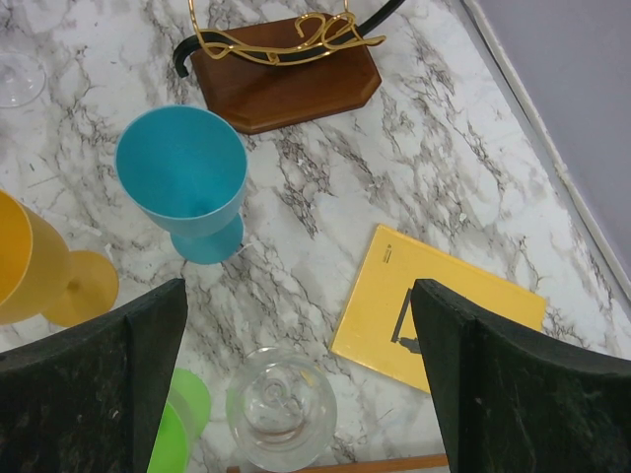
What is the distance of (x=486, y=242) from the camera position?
46.4 cm

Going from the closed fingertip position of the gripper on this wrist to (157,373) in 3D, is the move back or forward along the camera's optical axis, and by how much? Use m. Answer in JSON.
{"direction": "back", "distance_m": 0.030}

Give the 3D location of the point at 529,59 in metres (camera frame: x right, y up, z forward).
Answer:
(0.288, 0.243, 0.521)

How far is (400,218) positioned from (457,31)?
30.1 cm

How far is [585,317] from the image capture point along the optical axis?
1.514ft

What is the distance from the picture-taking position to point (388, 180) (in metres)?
0.462

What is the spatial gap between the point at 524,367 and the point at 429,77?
0.512 meters

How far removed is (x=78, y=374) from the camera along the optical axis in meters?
0.079

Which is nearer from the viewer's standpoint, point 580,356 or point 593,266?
point 580,356

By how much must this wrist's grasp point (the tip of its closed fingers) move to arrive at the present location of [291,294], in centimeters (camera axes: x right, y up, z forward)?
(-2.1, -4.0, 26.0)

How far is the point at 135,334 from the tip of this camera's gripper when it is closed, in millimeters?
62

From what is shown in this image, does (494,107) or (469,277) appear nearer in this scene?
(469,277)

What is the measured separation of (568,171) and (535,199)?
73 millimetres

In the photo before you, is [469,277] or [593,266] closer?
[469,277]

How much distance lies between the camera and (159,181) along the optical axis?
0.299 metres

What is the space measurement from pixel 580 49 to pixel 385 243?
33.4cm

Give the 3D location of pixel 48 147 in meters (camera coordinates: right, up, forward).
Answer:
(-0.283, 0.096, 0.404)

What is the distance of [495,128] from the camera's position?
510 mm

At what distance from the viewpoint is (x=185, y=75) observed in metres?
0.397

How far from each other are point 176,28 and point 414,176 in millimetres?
340

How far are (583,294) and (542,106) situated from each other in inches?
10.06

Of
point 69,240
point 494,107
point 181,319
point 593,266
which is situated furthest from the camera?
point 494,107

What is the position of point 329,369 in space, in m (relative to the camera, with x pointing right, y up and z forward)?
(0.013, -0.134, 0.396)

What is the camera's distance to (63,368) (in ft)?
0.244

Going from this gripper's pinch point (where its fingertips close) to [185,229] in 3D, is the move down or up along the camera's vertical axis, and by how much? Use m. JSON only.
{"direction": "up", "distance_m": 0.024}

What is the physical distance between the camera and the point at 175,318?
0.136m

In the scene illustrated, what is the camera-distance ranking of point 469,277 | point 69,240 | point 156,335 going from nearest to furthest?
point 156,335 → point 69,240 → point 469,277
